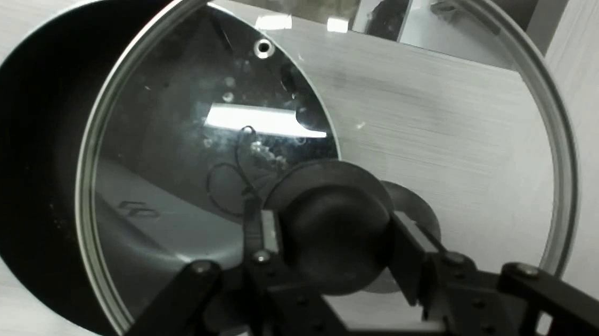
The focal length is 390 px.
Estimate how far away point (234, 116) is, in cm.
20.3
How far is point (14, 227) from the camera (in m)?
0.301
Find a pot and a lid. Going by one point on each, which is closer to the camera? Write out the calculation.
Pot: at (15, 150), depth ~ 30.2 cm
Lid: at (256, 86), depth ~ 20.1 cm
Compare the depths: 20.1 < 30.2
Closer: lid
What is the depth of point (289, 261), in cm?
15.9
